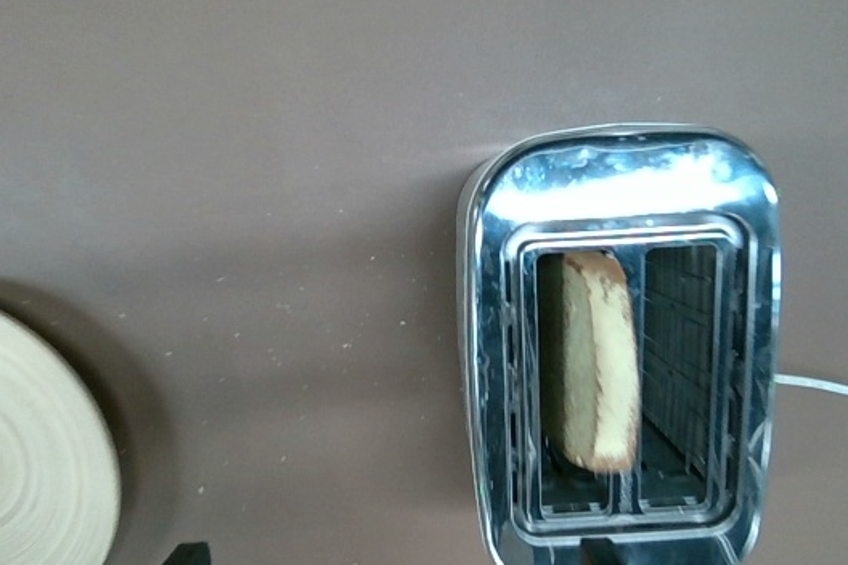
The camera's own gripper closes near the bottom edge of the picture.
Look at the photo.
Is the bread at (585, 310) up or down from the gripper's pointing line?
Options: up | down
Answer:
up
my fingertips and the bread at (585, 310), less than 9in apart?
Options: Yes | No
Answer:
Yes
